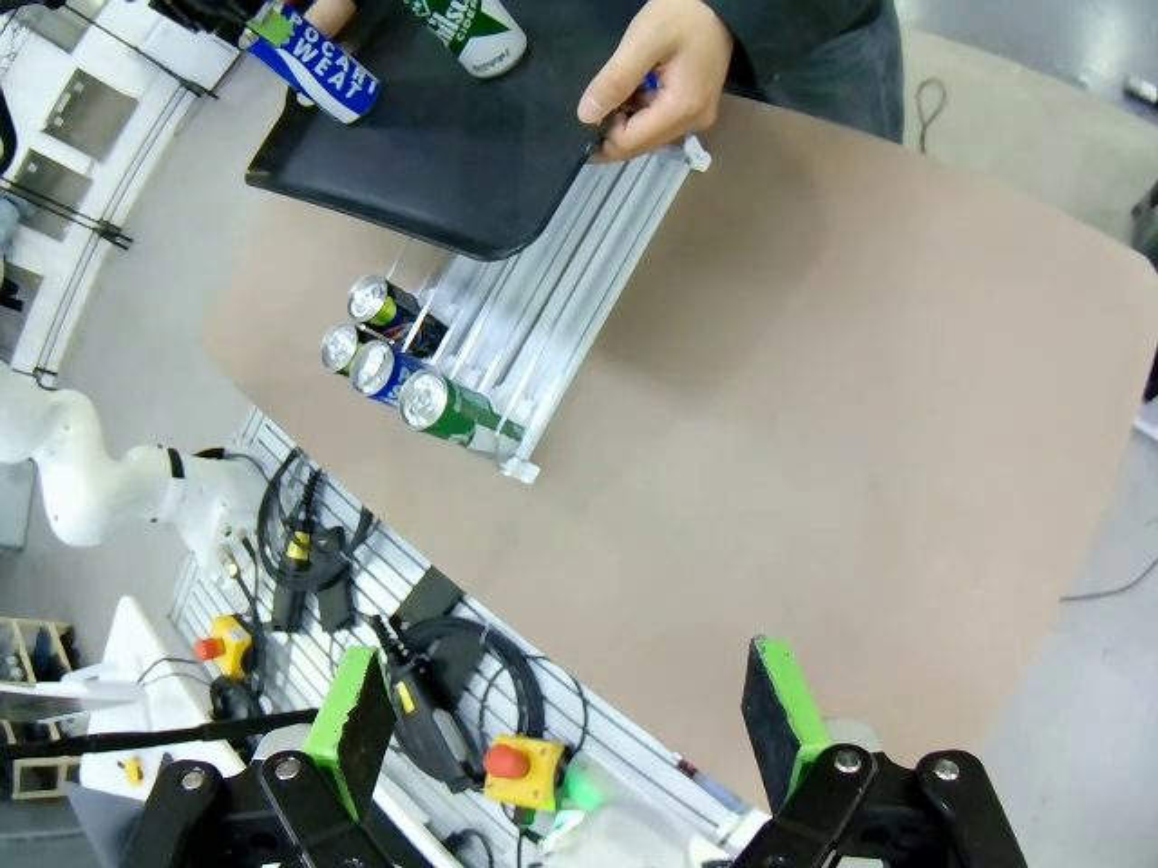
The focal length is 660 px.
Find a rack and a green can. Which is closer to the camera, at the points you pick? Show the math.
Rack: at (525, 315), depth ≈ 67.1 cm
Green can: at (456, 415), depth ≈ 53.6 cm
Compare the depths: 53.6 < 67.1
Answer: green can
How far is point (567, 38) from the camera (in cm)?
45.3
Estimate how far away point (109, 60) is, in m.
2.73
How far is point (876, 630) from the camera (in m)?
0.48
